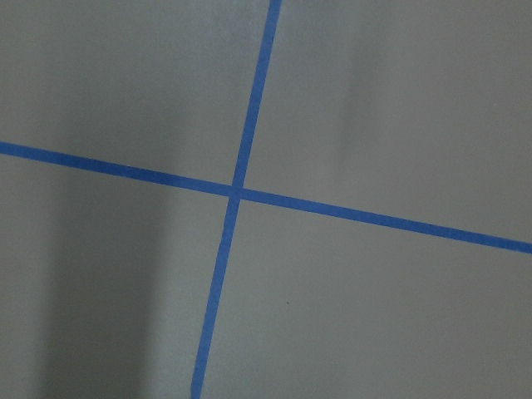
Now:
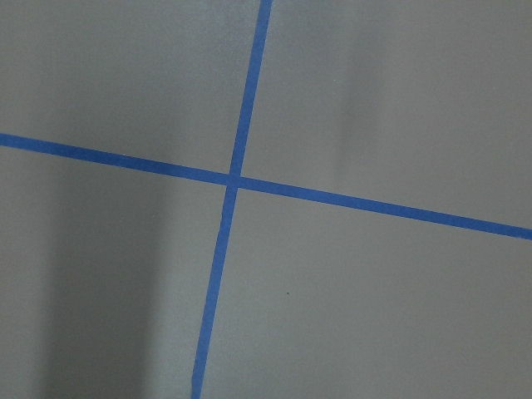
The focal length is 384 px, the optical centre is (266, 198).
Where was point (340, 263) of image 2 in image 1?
[339, 274]
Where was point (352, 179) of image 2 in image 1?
[353, 192]
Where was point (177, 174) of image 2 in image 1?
[181, 185]
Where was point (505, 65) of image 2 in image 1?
[505, 82]
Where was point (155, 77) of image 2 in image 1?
[160, 90]
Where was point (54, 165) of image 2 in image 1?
[60, 175]
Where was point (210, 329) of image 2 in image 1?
[211, 338]
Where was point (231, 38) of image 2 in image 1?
[236, 52]
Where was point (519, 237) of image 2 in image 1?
[516, 251]
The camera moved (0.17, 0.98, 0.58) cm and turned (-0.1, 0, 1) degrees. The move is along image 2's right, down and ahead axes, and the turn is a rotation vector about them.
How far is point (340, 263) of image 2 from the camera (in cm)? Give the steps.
Same point in image 1: (339, 274)
Lens distortion: small
With the camera's turn undone = (339, 274) rotated by (0.1, 0, -1) degrees = (340, 272)
Parallax in y = 272 - 263 = 9 px, too small to triangulate
Depth ≈ 35.2 cm
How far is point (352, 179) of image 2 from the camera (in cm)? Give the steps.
Same point in image 1: (353, 192)
Lens distortion: small
With the camera's turn undone = (353, 192) rotated by (0.1, 0, -1) degrees = (353, 190)
Parallax in y = 190 - 179 = 11 px
Pixels from centre = 190 - 198 = -8 px
Depth = (focal length · move down - pixels from centre · move ahead) / parallax = (384 · 0.98 - (-8) · 0.58) / 11 = (376.32 - (-4.64)) / 11 = 380.96 / 11 = 34.6 cm
